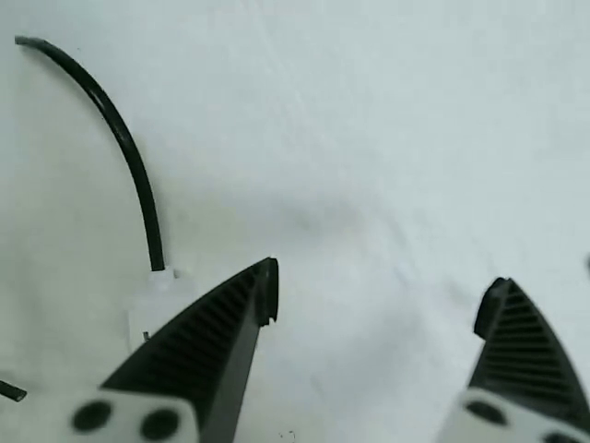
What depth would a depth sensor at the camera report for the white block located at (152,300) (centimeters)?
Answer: The camera is 19.4 centimetres from the white block located at (152,300).
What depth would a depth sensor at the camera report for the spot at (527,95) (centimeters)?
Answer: The camera is 15.0 centimetres from the spot at (527,95).
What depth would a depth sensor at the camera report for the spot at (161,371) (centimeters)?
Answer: The camera is 8.5 centimetres from the spot at (161,371).
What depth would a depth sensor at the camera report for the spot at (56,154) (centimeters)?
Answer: The camera is 17.4 centimetres from the spot at (56,154).
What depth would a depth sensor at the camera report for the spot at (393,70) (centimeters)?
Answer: The camera is 15.1 centimetres from the spot at (393,70).
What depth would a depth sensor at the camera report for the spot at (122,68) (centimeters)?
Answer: The camera is 16.1 centimetres from the spot at (122,68).
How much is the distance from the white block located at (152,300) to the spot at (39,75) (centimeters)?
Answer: Estimated: 10.5 centimetres.
